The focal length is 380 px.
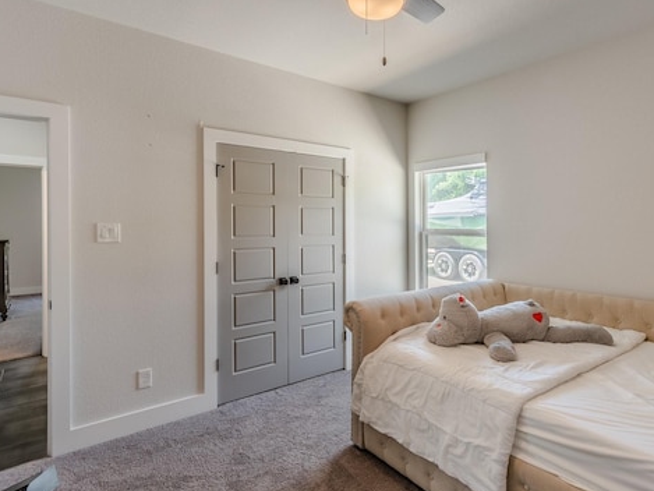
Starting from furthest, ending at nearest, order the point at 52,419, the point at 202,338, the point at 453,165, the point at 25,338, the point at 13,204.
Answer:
the point at 13,204 → the point at 25,338 → the point at 453,165 → the point at 202,338 → the point at 52,419

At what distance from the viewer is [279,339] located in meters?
3.28

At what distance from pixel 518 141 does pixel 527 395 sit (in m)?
2.26

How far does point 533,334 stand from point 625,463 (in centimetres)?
111

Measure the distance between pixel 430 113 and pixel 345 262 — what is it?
69.5 inches

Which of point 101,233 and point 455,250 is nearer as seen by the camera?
point 101,233

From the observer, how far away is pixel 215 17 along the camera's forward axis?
245 centimetres

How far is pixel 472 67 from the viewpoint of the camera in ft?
9.87

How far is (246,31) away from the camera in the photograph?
8.54 ft

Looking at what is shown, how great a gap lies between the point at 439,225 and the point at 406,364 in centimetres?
215

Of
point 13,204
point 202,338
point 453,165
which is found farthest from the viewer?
point 13,204

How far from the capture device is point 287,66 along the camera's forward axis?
314 cm

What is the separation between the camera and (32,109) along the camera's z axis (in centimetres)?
237

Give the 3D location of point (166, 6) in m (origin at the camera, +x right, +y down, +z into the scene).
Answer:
(-0.94, -1.43, 2.35)

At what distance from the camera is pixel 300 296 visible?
11.1 ft

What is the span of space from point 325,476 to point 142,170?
2222 mm

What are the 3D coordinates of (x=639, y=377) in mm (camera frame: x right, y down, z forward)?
(1506, 635, 1700)

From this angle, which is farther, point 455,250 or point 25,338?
point 25,338

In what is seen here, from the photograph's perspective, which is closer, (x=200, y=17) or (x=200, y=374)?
(x=200, y=17)

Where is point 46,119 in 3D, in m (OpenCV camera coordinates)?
(-1.63, -0.74, 2.41)

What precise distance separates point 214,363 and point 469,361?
1906 millimetres

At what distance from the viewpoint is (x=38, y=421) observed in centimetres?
288

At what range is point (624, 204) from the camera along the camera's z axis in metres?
2.43
